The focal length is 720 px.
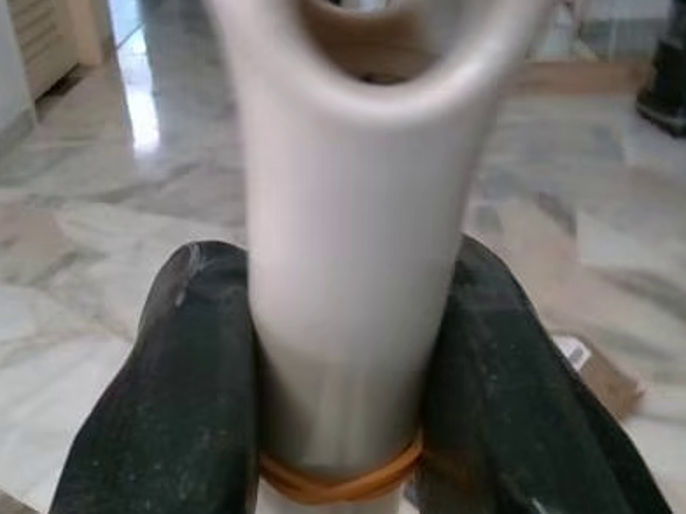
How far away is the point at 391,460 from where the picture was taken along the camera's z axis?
8.3 centimetres

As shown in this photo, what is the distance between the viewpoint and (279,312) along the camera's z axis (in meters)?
0.072

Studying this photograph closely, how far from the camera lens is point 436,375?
0.080 meters

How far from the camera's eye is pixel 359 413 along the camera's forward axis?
0.253 ft

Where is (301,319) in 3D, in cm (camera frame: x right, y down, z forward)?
(-0.4, 0.6, 7.0)

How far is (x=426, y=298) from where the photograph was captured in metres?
0.072

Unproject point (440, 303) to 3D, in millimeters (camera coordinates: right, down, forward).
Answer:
(10, 5, 75)

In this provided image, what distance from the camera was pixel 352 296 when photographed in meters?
0.068

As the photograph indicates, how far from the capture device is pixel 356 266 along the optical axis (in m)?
0.066

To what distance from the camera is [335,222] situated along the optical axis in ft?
0.210

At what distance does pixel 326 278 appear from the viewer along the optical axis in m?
0.067

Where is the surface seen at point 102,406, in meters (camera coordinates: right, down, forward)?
(-0.023, 0.015, 0.068)
